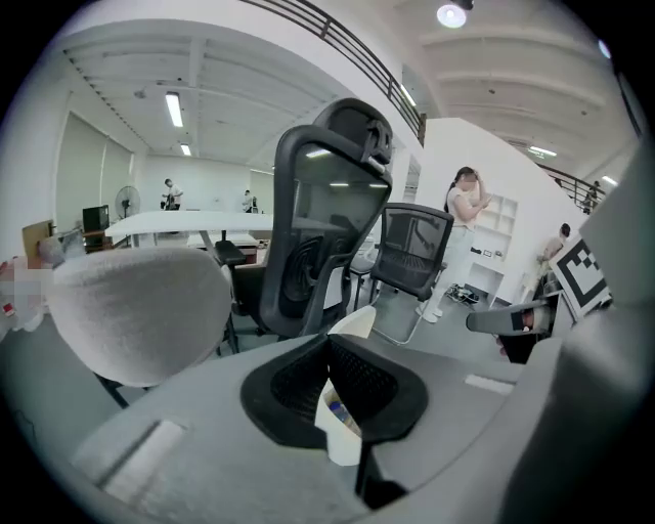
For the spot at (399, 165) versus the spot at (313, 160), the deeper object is the spot at (399, 165).
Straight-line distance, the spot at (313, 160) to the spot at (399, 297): 189.2 cm.
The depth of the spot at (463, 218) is 107.1 cm.
